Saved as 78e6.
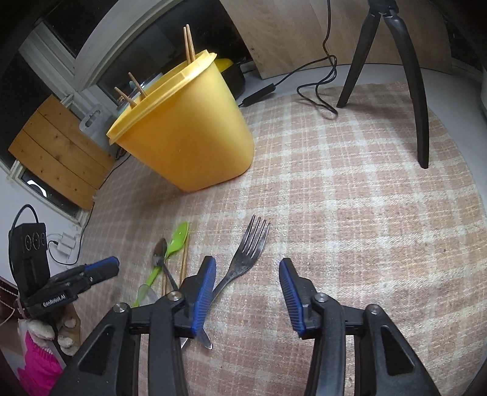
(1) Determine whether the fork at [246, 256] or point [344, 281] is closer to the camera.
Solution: point [344, 281]
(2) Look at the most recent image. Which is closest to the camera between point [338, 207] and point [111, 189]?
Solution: point [338, 207]
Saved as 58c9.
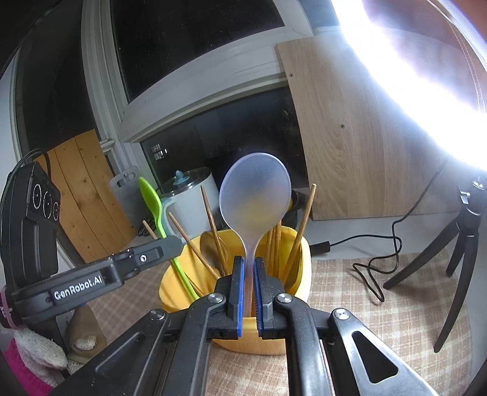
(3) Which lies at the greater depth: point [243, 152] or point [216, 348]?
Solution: point [243, 152]
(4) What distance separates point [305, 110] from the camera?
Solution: approx. 32.2 centimetres
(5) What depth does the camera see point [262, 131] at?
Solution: approx. 47.6 centimetres
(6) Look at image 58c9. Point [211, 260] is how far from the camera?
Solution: approx. 22.8 centimetres
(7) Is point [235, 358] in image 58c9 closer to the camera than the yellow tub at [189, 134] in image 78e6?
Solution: no
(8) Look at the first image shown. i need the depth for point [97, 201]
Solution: approx. 49.5 centimetres
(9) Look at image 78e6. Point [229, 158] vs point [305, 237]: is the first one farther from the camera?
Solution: yes
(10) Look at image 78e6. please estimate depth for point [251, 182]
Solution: approx. 21.9 centimetres
